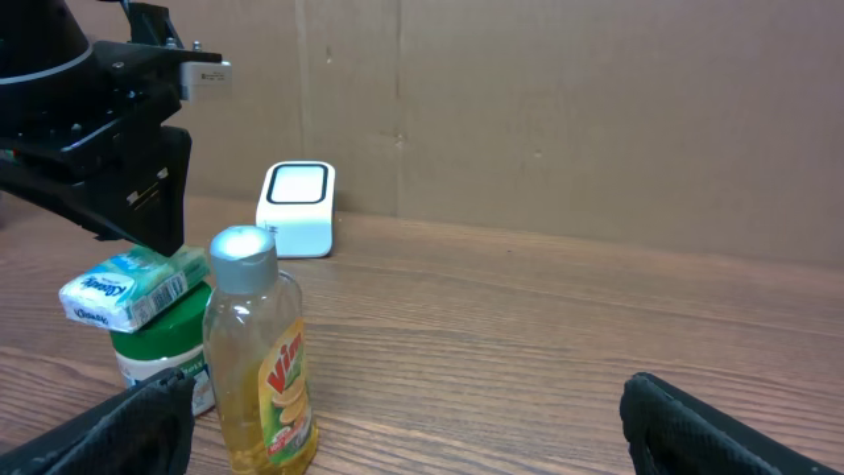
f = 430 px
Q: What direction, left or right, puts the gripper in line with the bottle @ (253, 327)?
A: Left.
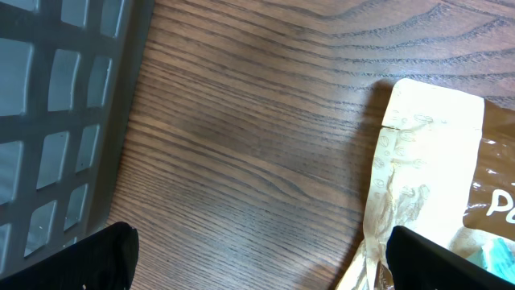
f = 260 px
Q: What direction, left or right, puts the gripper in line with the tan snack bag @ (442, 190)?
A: Right.
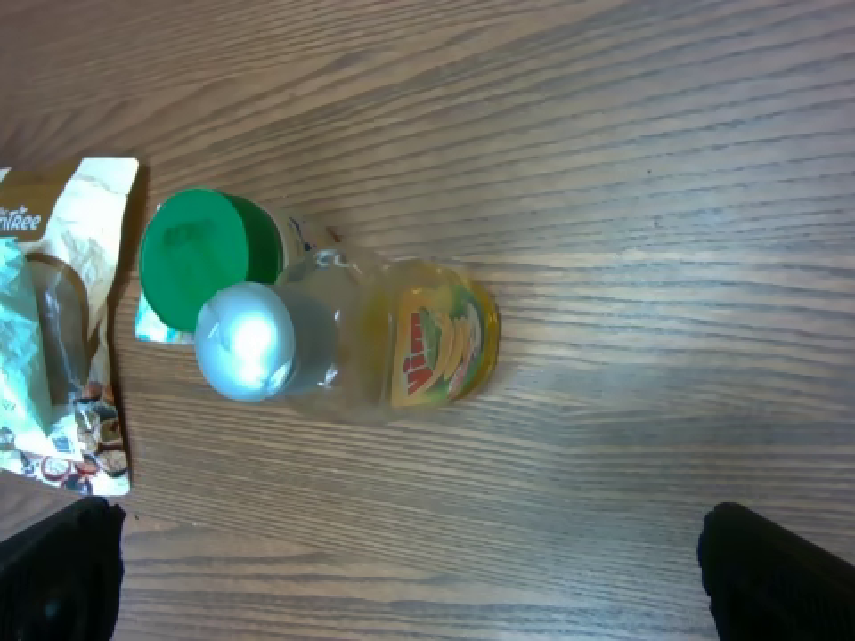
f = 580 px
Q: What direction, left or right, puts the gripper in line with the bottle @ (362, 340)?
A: Left.
